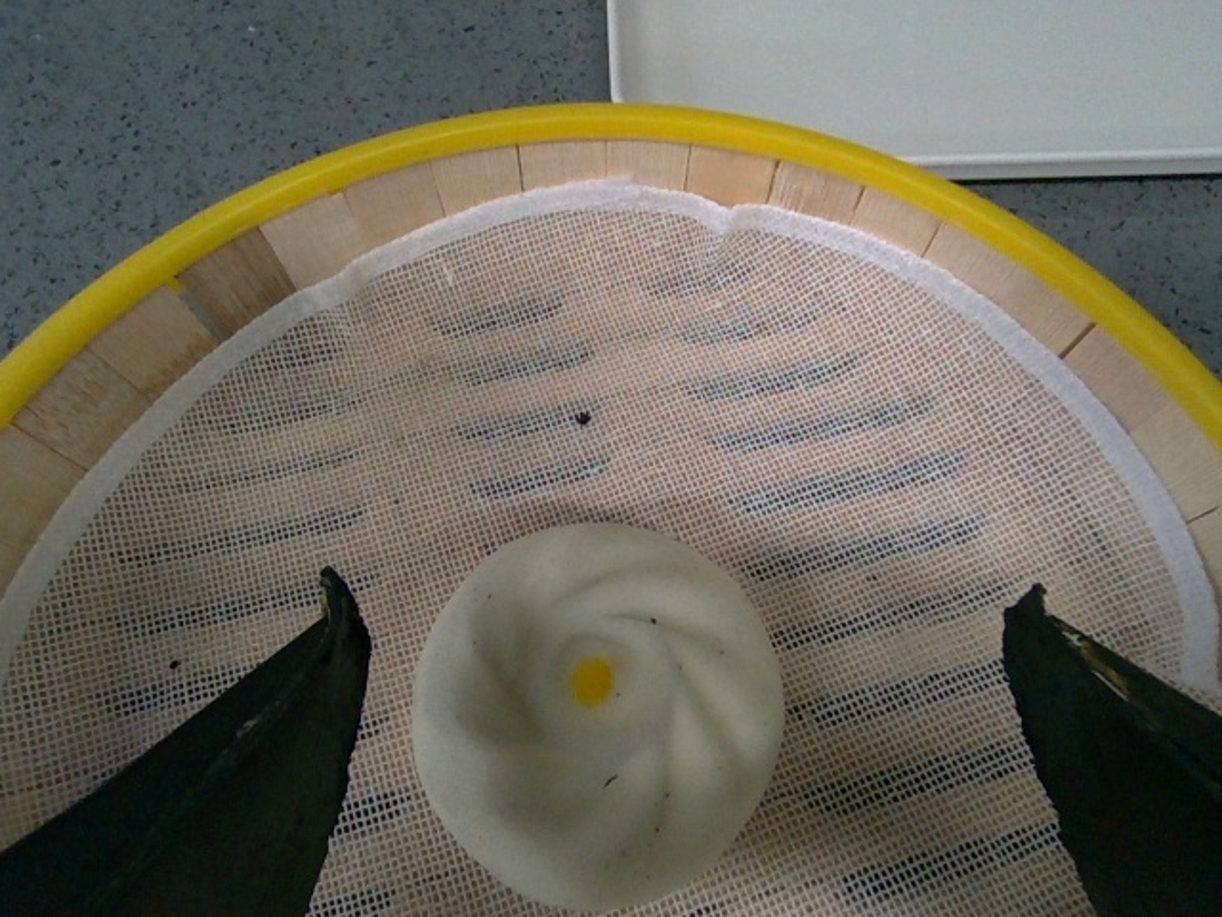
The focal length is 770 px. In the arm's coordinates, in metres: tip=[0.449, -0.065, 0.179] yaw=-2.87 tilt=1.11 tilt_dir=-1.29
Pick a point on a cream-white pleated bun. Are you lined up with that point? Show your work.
Cream-white pleated bun: pixel (600, 707)
Where the gripper would land if lowered vertically: (675, 641)
Error right in the image: about -0.010 m
Error up in the image: about -0.010 m
Image right, in the arm's axes = (cos(yaw), sin(yaw)) = (cos(-2.87), sin(-2.87)) = (-0.963, -0.268)
Image up, in the arm's axes = (-sin(yaw), cos(yaw)) = (0.268, -0.963)
Move = error right * image right + error up * image up = -0.010 * (-0.963, -0.268) + (-0.010) * (0.268, -0.963) = (0.007, 0.012) m
New position = tip + move = (0.449, -0.065) + (0.007, 0.012) = (0.456, -0.053) m
Length of the move = sqrt(0.007^2 + 0.012^2) = 0.014 m
Lined up (within 0.02 m)? 0.014 < 0.02, so yes
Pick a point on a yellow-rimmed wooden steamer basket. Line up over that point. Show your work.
Yellow-rimmed wooden steamer basket: pixel (884, 812)
Where the gripper would land if lowered vertically: (675, 641)
Error right in the image: about 0.037 m
Error up in the image: about -0.017 m
Image right, in the arm's axes = (cos(yaw), sin(yaw)) = (cos(-2.87), sin(-2.87)) = (-0.963, -0.268)
Image up, in the arm's axes = (-sin(yaw), cos(yaw)) = (0.268, -0.963)
Move = error right * image right + error up * image up = 0.037 * (-0.963, -0.268) + (-0.017) * (0.268, -0.963) = (-0.040, 0.006) m
New position = tip + move = (0.449, -0.065) + (-0.040, 0.006) = (0.409, -0.059) m
Length of the move = sqrt((-0.040)^2 + 0.006^2) = 0.040 m
Lined up before moving (within 0.02 m)? 0.040 >= 0.02, so no
